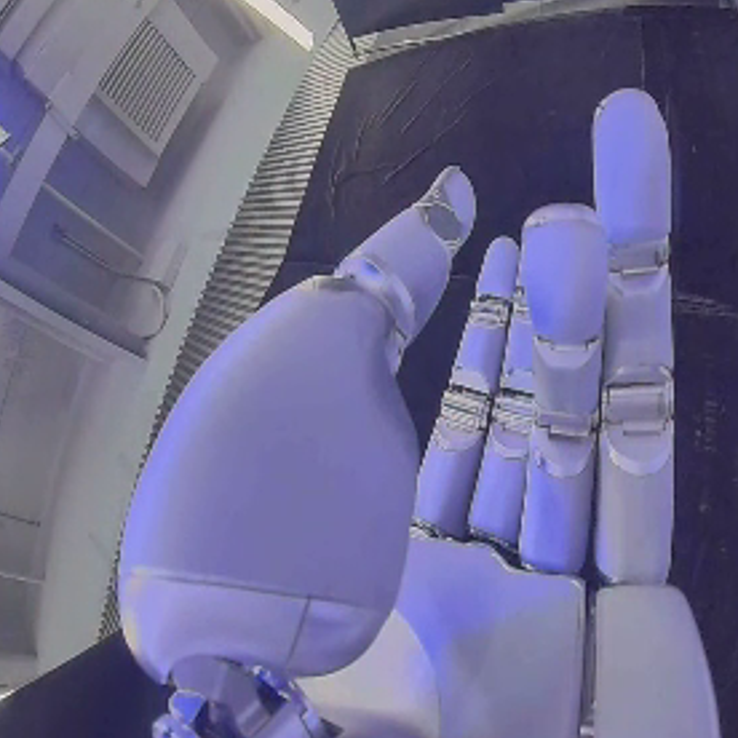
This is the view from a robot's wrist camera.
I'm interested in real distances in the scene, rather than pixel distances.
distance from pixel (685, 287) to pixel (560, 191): 0.33 m
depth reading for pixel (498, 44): 0.88 m
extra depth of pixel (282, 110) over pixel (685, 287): 1.07 m
